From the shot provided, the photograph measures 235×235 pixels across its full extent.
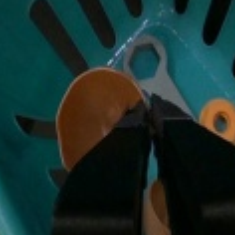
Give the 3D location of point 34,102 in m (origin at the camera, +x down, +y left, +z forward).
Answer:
(-0.008, 0.057, 0.220)

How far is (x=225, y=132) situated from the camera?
0.819ft

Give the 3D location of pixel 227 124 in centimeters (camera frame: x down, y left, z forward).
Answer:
(0.4, -9.0, 25.1)

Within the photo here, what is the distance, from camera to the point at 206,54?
267 millimetres

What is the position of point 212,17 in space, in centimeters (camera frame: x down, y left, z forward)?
(-6.0, -7.6, 24.1)

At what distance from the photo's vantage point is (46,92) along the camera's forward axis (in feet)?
0.760

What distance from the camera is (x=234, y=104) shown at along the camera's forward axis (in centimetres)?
26.1

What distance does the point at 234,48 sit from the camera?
9.45 inches

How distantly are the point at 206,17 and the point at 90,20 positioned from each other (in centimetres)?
9.4

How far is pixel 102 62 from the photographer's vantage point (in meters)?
0.277

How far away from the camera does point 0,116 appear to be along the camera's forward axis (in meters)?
0.185

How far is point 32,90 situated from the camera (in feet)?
0.720

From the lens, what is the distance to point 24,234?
131mm
